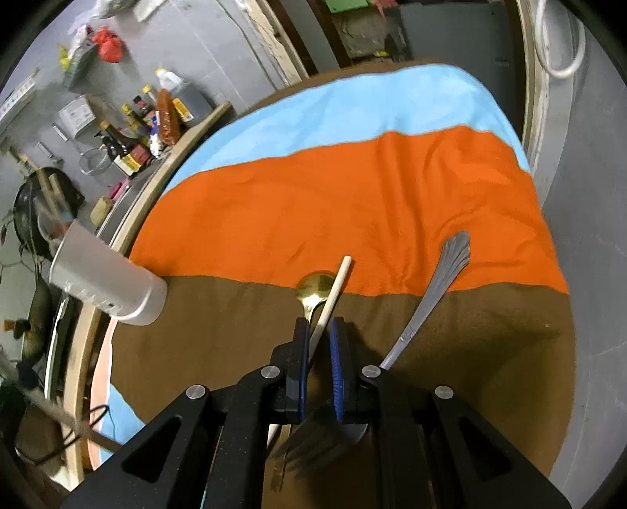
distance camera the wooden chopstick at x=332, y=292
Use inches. Approximately 5.6 in
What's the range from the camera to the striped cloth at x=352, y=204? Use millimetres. Approximately 177 mm
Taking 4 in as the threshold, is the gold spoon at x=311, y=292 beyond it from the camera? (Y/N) Y
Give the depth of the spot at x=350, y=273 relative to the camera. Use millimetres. Approximately 150 mm
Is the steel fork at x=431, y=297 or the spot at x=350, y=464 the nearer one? The spot at x=350, y=464
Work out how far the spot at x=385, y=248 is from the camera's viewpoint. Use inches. Approximately 5.9 in
